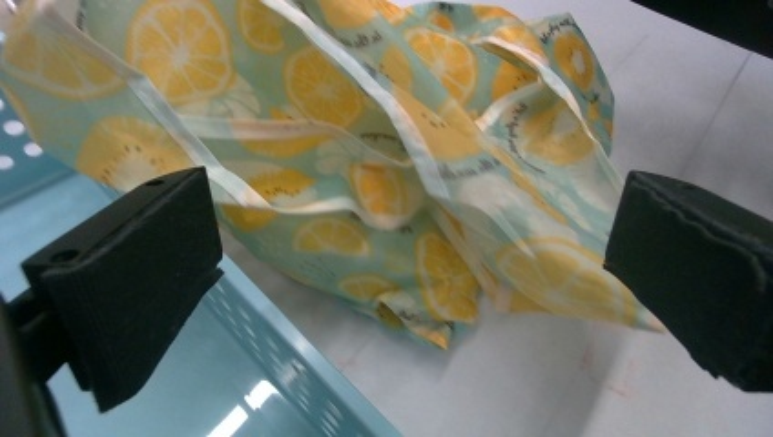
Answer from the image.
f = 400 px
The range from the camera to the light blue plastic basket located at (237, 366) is 18.9 cm.
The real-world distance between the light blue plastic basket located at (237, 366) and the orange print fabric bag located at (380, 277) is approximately 8.1 cm.
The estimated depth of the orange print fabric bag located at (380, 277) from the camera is 19.0 cm.
